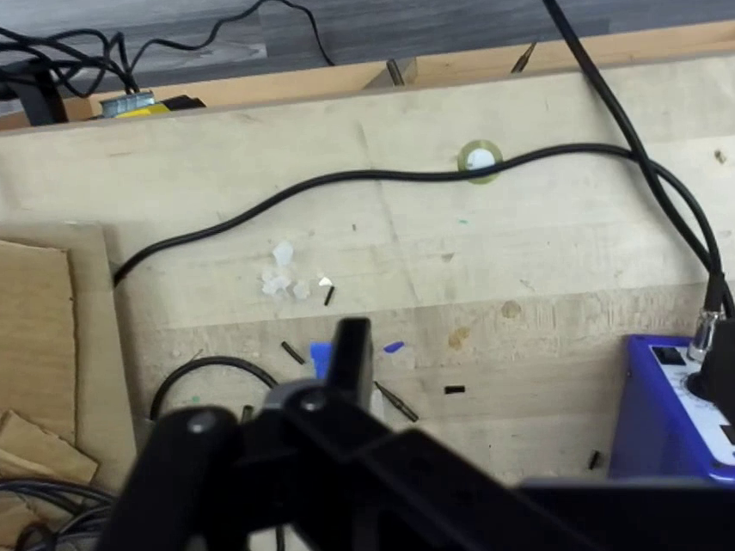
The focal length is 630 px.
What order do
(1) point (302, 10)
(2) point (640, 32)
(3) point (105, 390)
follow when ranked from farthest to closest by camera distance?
(1) point (302, 10), (2) point (640, 32), (3) point (105, 390)

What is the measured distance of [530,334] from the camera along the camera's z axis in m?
0.410

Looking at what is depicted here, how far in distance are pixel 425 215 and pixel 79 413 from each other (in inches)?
10.56

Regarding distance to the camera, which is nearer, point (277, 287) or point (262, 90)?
point (277, 287)

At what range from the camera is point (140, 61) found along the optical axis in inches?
53.88

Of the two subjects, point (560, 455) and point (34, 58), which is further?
point (34, 58)

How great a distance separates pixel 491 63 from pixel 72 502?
3.389ft

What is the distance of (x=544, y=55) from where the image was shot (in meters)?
1.135

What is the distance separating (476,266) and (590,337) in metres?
0.091

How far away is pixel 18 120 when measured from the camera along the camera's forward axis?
64.0 cm

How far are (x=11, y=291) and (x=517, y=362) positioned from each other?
32.0 centimetres

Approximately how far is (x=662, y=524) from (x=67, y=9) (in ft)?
5.027

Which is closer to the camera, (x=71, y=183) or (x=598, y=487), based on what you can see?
(x=598, y=487)

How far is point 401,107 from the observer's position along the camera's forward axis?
0.365 meters

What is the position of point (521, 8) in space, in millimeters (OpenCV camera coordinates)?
(308, -534, 1237)

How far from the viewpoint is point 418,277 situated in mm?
404

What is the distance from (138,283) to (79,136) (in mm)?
98

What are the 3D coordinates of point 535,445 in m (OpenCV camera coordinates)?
(0.121, 0.123, 0.443)

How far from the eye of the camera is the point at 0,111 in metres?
0.641

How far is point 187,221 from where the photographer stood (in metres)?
0.409

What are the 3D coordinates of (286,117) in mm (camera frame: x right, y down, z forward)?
(-47, -93, 376)

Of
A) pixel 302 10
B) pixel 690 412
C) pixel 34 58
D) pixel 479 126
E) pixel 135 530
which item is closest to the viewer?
pixel 135 530

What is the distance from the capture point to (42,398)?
1.426 ft
